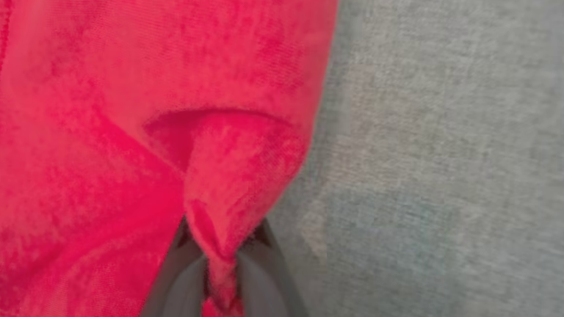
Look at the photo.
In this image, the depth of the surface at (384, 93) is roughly 5 inches.
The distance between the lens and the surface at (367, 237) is 5 inches.
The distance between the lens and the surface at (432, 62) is 5 inches.
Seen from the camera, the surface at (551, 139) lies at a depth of 5 inches.
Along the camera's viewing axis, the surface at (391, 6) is 5 inches out.
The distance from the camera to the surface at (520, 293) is 5 inches.
